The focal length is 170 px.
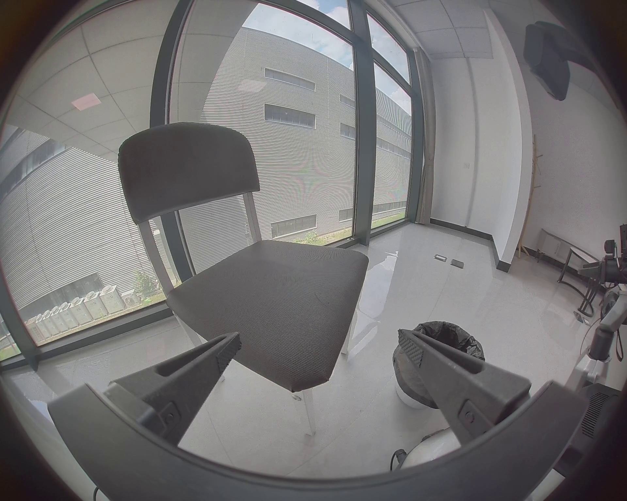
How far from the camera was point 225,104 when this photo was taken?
2.072 ft

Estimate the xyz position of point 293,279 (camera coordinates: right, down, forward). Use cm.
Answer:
(-3.7, 5.6, 33.3)

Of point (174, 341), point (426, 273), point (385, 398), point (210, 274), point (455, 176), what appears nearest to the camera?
point (210, 274)

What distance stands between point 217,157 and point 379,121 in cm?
182.3

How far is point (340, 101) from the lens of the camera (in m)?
1.113

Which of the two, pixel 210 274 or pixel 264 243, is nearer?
pixel 210 274

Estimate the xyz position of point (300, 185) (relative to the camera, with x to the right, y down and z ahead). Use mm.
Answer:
(-85, -460, 1145)

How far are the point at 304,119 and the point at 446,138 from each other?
244.5cm

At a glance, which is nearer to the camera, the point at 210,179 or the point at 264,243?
the point at 210,179

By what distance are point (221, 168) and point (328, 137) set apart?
42.59 inches

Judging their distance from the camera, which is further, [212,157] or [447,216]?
[447,216]

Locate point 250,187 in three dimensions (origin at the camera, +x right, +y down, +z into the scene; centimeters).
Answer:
(-19.4, -20.0, 49.8)

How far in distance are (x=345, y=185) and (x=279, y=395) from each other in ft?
4.967

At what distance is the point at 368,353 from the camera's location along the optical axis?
608mm

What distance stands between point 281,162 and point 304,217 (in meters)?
0.427

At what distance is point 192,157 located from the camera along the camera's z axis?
1.028 ft

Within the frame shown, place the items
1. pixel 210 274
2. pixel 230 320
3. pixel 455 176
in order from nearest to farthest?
pixel 230 320 < pixel 210 274 < pixel 455 176

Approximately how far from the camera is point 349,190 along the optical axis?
4.920ft

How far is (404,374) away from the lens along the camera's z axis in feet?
1.130

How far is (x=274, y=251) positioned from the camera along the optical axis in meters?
0.463

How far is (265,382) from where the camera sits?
1.611 ft

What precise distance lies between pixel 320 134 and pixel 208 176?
1.061 m

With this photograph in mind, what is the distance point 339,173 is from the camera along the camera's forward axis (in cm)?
135.8
